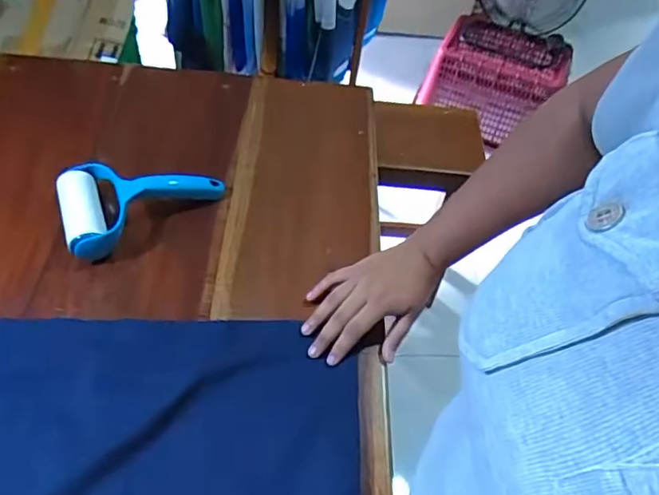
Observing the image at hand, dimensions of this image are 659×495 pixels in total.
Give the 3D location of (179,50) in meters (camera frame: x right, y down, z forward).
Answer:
(-0.400, -0.526, 1.466)

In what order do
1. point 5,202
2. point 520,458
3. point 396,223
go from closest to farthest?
point 520,458 < point 5,202 < point 396,223

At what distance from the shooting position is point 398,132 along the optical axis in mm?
1278

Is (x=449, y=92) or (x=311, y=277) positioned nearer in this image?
(x=311, y=277)

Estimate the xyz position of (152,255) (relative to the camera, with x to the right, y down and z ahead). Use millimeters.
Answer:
(-207, 9, 642)

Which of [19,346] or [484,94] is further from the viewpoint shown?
[484,94]

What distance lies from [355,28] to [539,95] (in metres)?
0.856

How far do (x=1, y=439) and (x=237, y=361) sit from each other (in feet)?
0.715

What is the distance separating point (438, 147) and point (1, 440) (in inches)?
42.88

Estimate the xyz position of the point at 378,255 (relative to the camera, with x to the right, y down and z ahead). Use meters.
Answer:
(0.054, 0.009, 0.604)

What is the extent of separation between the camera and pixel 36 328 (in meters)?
0.553

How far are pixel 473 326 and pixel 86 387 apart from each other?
42.0cm

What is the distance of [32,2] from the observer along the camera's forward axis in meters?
1.147

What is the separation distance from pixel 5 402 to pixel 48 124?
0.463m

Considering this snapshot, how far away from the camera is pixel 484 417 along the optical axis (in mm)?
228

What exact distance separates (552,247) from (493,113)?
1895mm

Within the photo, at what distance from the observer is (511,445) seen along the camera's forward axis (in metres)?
0.209

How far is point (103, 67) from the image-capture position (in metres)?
0.831

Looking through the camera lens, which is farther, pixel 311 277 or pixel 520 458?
pixel 311 277

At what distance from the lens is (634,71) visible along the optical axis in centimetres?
33.5

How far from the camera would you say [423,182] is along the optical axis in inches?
48.05

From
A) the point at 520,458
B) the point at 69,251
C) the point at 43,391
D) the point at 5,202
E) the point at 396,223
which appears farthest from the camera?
the point at 396,223

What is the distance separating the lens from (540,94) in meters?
1.989
